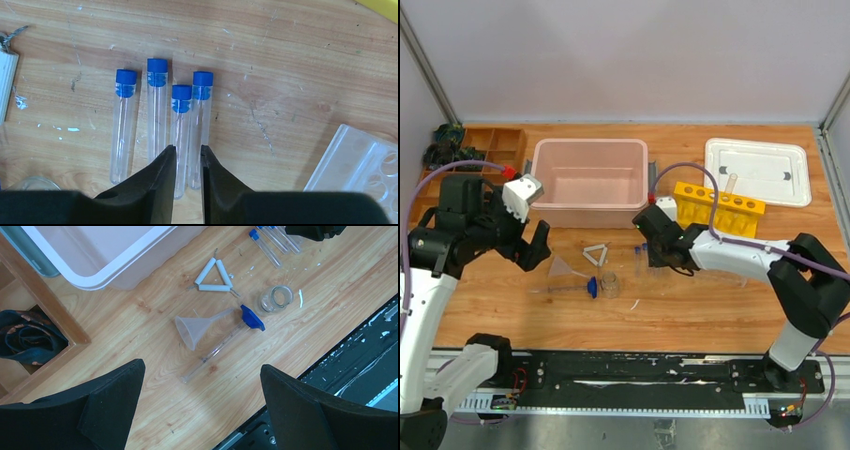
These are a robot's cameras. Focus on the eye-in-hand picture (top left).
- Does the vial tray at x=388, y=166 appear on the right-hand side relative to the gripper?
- Yes.
